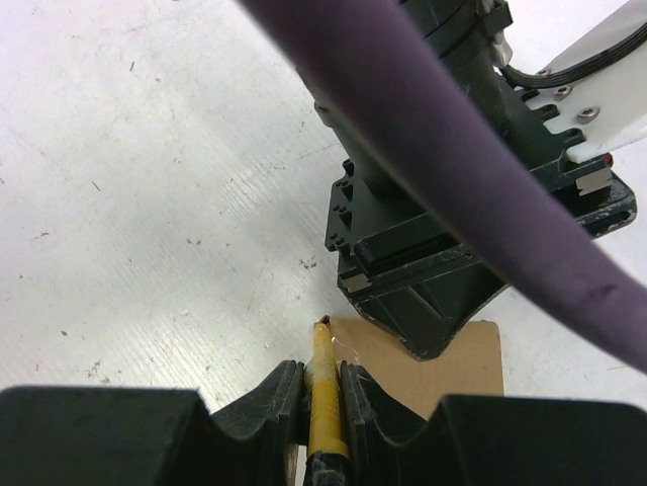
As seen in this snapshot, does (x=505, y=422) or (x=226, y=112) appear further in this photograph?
(x=226, y=112)

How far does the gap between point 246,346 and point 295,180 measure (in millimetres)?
121

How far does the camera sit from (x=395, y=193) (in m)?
0.142

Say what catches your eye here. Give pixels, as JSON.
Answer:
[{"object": "thick purple cable", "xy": [444, 152]}]

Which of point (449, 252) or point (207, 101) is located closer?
point (449, 252)

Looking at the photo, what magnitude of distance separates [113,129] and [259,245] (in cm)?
13.9

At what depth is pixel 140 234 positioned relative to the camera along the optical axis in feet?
0.912

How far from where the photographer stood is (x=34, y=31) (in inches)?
11.99

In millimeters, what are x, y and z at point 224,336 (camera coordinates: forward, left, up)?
(266, 65, -64)

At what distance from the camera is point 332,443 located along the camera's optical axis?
98 mm

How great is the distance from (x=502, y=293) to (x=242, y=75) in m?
0.246

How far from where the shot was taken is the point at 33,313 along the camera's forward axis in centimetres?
26.6

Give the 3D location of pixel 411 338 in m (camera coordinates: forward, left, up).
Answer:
(0.193, -0.044, -0.047)

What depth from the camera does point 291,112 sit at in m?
0.299

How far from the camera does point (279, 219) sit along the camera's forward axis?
283 mm

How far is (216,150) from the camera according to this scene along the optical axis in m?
0.291

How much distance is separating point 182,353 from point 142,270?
64mm

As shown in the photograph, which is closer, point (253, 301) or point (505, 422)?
point (505, 422)
